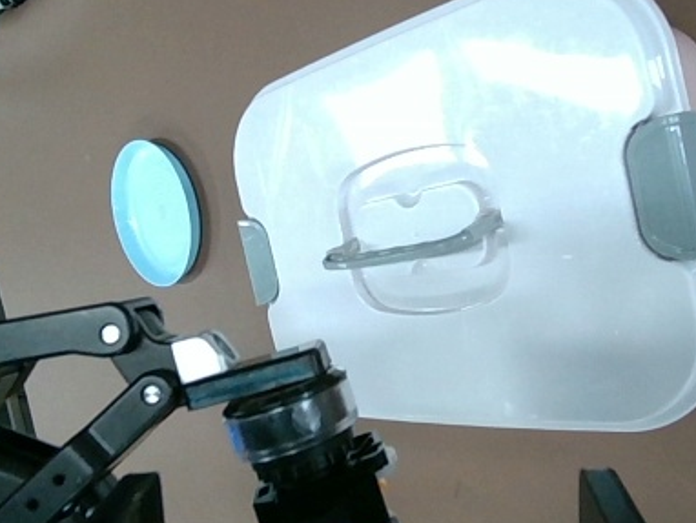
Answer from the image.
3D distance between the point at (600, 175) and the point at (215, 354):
21.6 centimeters
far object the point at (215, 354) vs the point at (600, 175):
the point at (600, 175)
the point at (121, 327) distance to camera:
18.9 centimeters
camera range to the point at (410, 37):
39.2 centimeters
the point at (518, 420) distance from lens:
39.6 centimeters
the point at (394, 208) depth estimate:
43.1 centimeters
